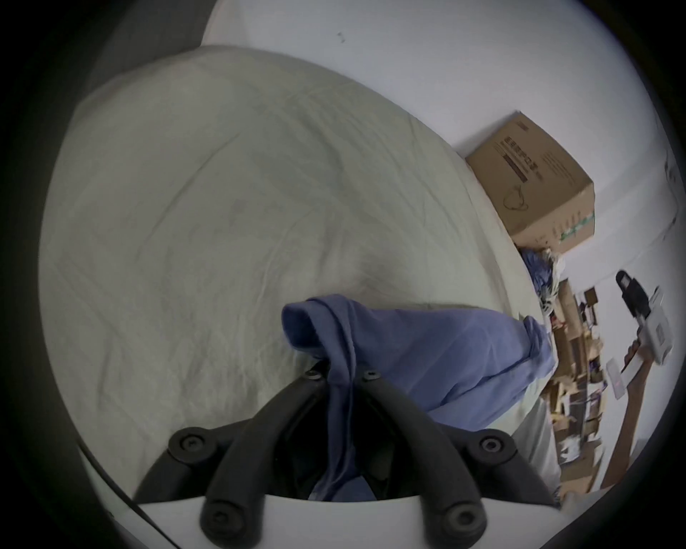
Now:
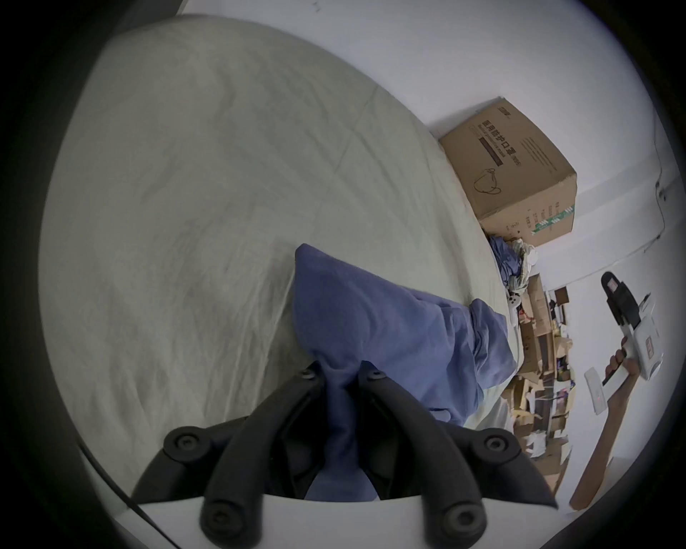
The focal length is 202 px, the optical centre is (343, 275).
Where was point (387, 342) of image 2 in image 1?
[477, 349]
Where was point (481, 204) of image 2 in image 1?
[512, 221]
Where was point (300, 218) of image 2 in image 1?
[416, 272]
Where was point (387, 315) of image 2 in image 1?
[476, 333]
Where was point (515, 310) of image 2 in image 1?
[548, 317]
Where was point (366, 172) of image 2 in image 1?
[437, 222]
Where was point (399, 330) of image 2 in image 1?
[482, 341]
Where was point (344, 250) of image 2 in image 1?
[441, 291]
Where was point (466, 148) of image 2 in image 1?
[492, 166]
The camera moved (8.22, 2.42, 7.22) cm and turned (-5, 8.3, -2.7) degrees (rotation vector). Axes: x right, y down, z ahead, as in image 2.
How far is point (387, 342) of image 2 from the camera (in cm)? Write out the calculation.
In image 1: (477, 349)
Lens distortion: too large to triangulate
Estimated depth ≈ 12.7 cm
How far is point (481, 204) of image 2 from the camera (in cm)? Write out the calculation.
In image 1: (512, 221)
Lens distortion: too large to triangulate
Estimated depth ≈ 67.5 cm
